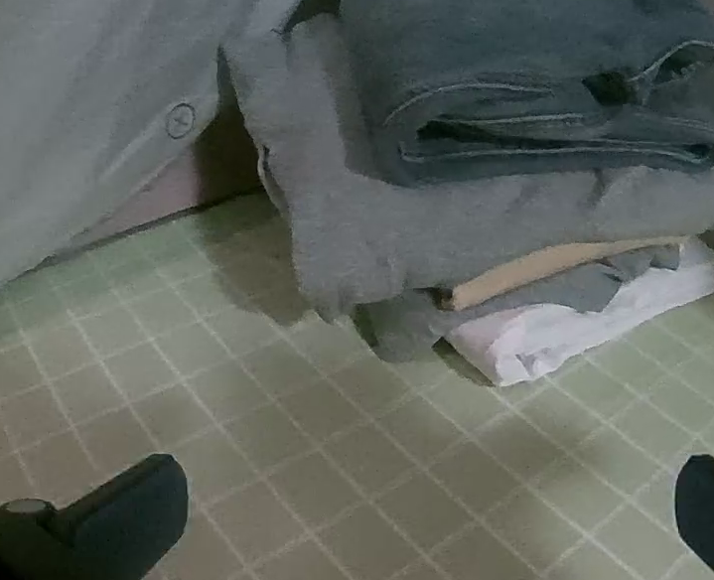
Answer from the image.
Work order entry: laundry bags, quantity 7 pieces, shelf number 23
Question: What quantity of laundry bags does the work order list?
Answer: 7 pieces

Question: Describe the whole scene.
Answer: A pile of folded fabric items, with dark denim on top and grey, tan and white layers beneath, rests on a greenish surface marked with pale grid lines. Light grey fabric with a button hangs at the upper left. Two dark gripper fingers reach in from the lower left and right edges.

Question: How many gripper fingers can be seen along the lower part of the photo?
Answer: Two

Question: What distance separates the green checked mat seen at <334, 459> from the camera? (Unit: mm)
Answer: 401 mm

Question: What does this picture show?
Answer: A stack of folded clothes sits on a pale green surface with a grid pattern, with dark gripper fingers at the bottom edges.

